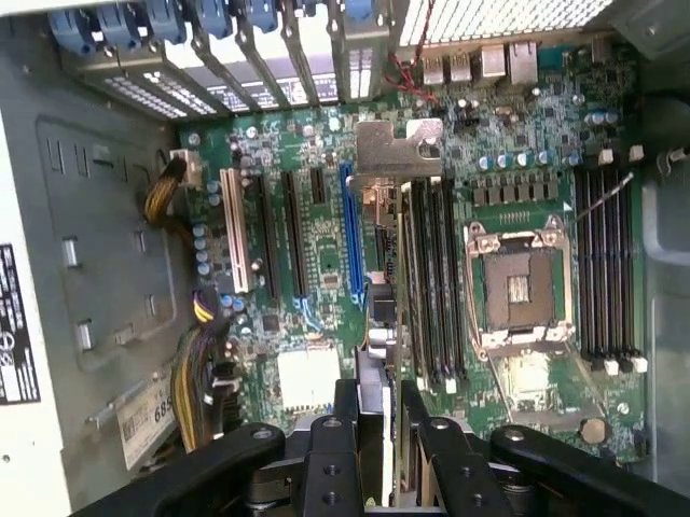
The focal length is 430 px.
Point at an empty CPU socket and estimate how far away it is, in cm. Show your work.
Pixel: (521, 287)
Endpoints: (517, 233), (525, 345)
Size in pixels = √((525 - 517)² + (345 - 233)²) = 112 px
Physical size ≈ 8.1 cm
Depth = focal length × physical size / size in pixels = 430 × 8.1 / 112 = 31.1 cm
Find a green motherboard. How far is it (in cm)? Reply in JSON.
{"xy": [323, 259], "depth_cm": 30.8}
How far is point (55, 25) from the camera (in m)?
0.173
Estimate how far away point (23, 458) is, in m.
0.172
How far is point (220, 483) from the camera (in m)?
0.087
